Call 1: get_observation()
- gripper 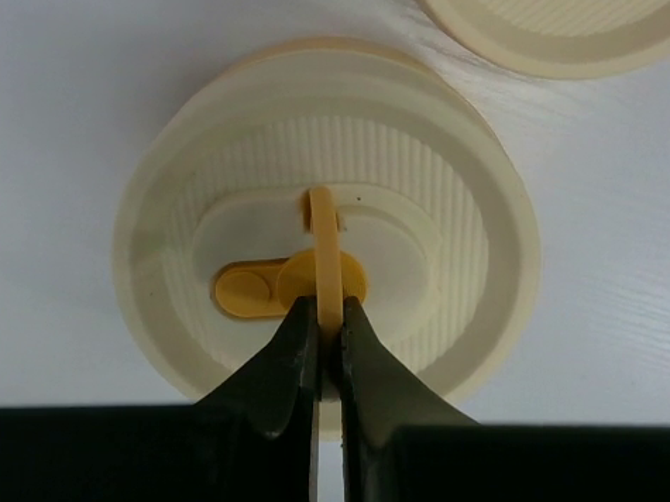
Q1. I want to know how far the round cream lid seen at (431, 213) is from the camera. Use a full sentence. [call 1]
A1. Seen from the camera, the round cream lid seen at (431, 213) lies at a depth of 142 mm.

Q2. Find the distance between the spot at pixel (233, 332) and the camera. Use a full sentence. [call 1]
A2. The estimated depth of the spot at pixel (233, 332) from the camera is 162 mm.

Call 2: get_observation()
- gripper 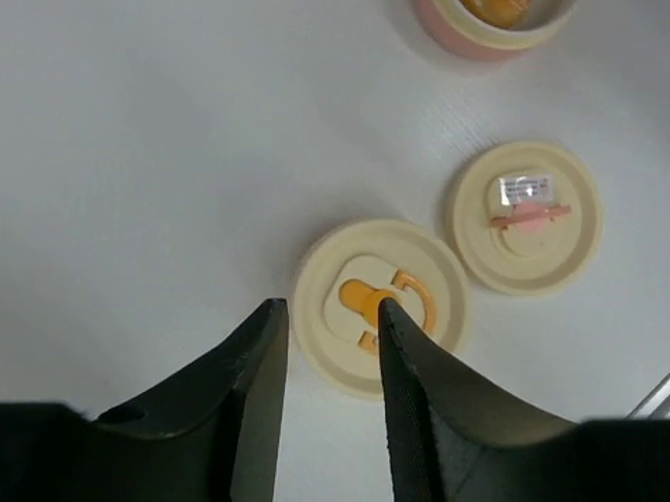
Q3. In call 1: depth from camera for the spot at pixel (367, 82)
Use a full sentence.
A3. Measured from the camera, the spot at pixel (367, 82) is 126 mm away.

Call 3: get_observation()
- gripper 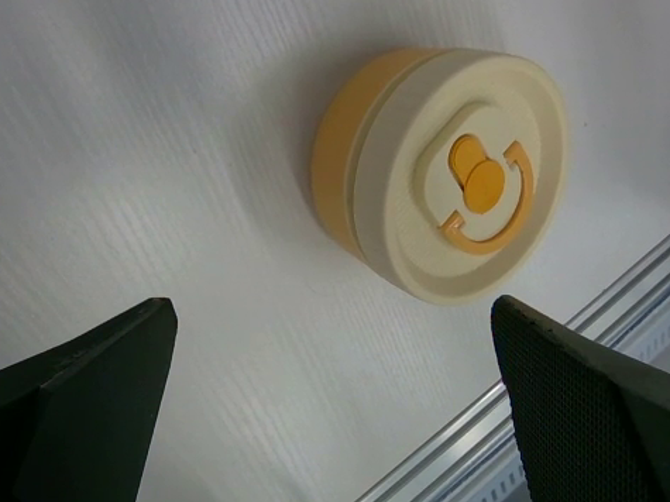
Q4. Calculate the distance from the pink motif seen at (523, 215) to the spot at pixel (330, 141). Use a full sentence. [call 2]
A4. Going straight from the pink motif seen at (523, 215) to the spot at pixel (330, 141) covers 149 mm.

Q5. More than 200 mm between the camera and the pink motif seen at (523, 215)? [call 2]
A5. yes

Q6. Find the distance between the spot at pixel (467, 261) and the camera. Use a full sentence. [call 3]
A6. In camera coordinates, the spot at pixel (467, 261) has a depth of 265 mm.

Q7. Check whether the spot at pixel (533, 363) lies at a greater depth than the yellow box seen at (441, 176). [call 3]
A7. no

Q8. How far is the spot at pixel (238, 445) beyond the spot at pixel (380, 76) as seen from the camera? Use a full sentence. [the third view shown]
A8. The spot at pixel (238, 445) is more remote from the camera than the spot at pixel (380, 76) by 69 mm.

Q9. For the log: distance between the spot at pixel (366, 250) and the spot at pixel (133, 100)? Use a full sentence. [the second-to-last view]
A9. The direct distance between the spot at pixel (366, 250) and the spot at pixel (133, 100) works out to 199 mm.

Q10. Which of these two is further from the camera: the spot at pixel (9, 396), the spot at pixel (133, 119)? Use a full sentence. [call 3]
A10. Of the spot at pixel (9, 396) and the spot at pixel (133, 119), the one sitting further away is the spot at pixel (133, 119).

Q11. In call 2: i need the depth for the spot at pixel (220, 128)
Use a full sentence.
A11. The distance between the lens and the spot at pixel (220, 128) is 394 mm.

